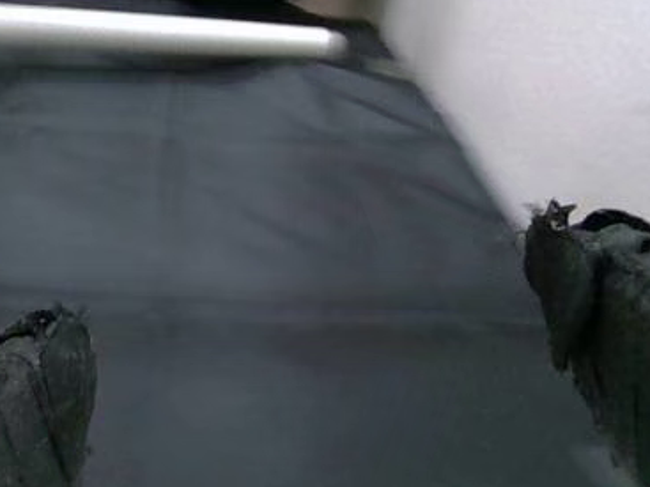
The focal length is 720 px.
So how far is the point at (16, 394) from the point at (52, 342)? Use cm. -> 1.2 centimeters
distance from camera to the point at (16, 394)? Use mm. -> 77 millimeters
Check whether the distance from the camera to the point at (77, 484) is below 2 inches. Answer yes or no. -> no
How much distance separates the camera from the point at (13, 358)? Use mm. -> 81 millimeters
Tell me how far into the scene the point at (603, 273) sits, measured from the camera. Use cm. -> 9.0 centimeters
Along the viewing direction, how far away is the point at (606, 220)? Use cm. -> 10.5 centimeters
